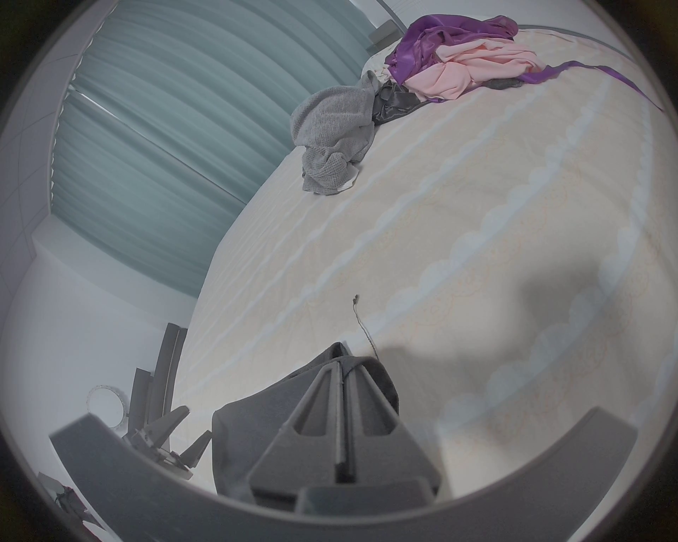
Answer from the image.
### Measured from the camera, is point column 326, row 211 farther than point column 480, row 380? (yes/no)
Yes

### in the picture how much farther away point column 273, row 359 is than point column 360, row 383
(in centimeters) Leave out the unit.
11.9

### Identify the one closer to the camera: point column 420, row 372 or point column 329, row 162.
point column 420, row 372

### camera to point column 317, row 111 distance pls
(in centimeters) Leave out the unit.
24.2

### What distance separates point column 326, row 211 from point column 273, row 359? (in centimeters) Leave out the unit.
20.4

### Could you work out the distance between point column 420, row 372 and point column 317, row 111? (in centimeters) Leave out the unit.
36.5

